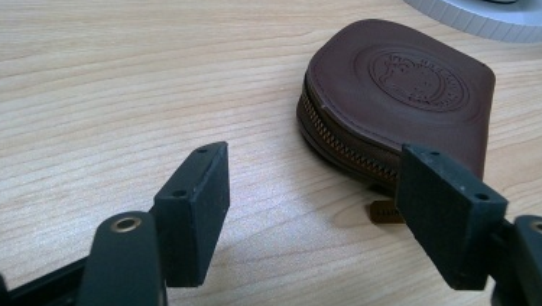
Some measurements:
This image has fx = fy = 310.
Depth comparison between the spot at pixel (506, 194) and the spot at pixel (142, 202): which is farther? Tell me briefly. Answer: It's the spot at pixel (506, 194).
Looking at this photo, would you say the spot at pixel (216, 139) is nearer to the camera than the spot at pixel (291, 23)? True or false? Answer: True.
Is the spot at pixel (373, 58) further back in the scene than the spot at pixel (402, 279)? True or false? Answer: True.
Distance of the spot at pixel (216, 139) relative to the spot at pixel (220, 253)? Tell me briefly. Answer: Roughly 5.4 centimetres.
